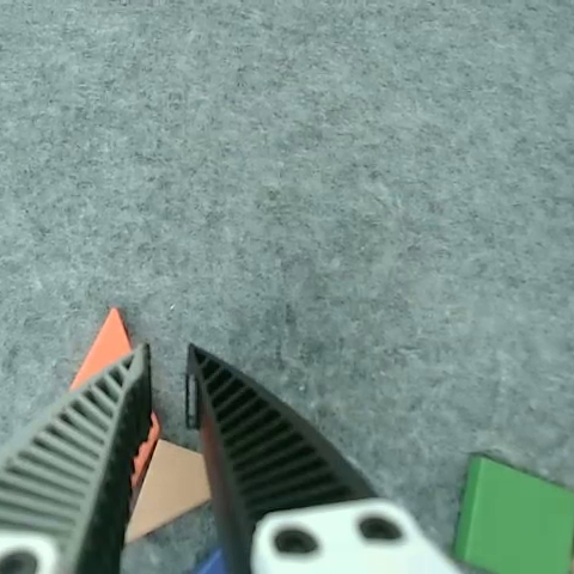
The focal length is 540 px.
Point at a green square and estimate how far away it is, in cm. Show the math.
Position in the image: (518, 517)
Opposite edges: (462, 509), (572, 531)
Size in pixels = sqrt((572 - 462)^2 + (531 - 509)^2) = 112 px
True size: about 3.8 cm
Distance from the camera = focal length * true size / size in pixels = 540 * 3.8 / 112 = 18.3 cm
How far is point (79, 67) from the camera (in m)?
0.249
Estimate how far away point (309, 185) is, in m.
0.236
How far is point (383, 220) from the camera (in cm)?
23.2
